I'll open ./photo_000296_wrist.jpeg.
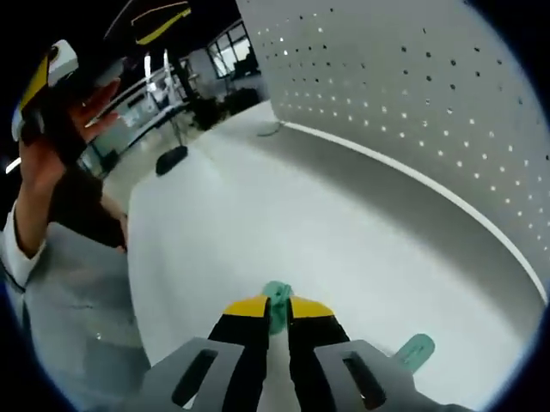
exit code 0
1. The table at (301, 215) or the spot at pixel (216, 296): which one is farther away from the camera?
That would be the table at (301, 215).
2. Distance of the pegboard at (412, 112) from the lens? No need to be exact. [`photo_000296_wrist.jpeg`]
The camera is 13 cm from the pegboard at (412, 112).
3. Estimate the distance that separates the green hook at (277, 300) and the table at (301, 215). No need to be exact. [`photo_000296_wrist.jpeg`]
approx 9 cm
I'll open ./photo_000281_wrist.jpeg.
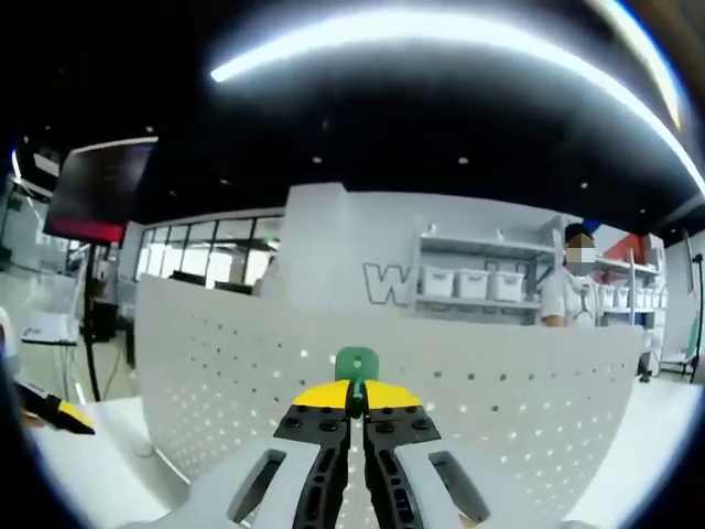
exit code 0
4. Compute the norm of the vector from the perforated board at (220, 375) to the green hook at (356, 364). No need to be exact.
About 17 cm, straight-line.
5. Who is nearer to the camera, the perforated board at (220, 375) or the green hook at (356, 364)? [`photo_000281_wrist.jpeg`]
The closer one is the green hook.
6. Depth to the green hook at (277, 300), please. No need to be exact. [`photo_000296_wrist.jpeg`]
13 cm or so.
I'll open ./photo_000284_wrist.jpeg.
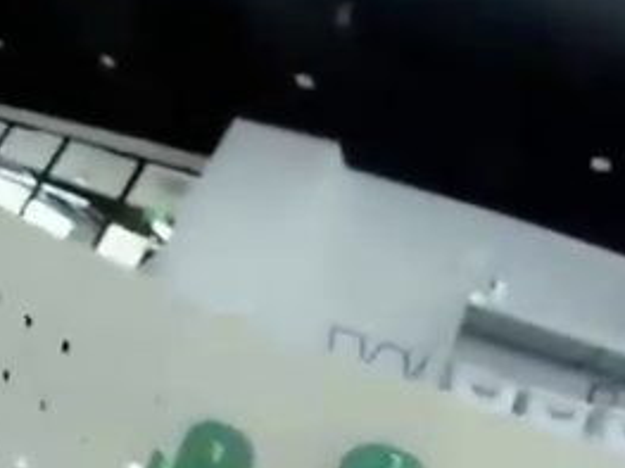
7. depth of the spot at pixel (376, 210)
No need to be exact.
About 290 cm.
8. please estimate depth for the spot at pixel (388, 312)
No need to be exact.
Approximately 262 cm.
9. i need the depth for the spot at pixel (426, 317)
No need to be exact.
I'd estimate 257 cm.
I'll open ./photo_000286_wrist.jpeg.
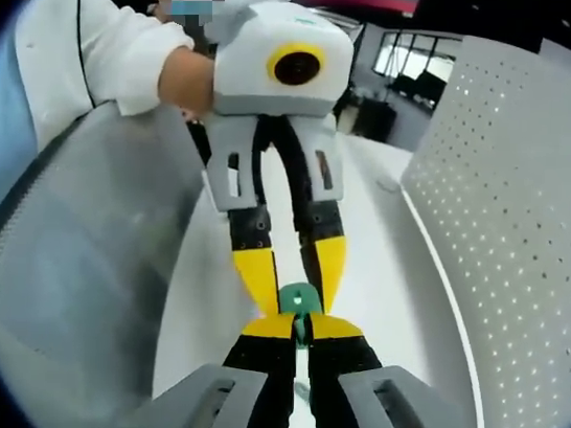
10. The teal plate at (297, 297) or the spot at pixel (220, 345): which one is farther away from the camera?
I think the spot at pixel (220, 345).
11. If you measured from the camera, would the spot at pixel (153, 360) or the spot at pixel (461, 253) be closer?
The spot at pixel (153, 360) is nearer.
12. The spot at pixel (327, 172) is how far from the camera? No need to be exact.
13 cm.
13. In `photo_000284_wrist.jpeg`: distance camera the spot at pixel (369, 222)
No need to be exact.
Maybe 287 cm.
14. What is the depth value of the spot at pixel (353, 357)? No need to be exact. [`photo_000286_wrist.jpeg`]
It's about 6 cm away.
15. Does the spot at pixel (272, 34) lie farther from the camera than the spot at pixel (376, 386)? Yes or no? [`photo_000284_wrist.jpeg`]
yes
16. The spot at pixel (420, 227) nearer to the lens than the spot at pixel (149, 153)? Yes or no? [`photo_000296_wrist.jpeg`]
yes
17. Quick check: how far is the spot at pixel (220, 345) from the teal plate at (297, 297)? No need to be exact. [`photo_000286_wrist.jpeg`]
Around 12 cm.
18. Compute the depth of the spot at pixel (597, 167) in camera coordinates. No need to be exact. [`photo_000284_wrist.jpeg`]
Depth: 216 cm.
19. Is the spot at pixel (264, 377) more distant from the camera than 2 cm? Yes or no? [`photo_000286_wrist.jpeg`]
yes
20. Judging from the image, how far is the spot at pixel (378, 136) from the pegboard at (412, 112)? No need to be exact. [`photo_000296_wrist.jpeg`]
roughly 6 cm
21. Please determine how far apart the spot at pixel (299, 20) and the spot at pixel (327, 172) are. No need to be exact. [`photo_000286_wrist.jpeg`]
Best guess: 9 cm.
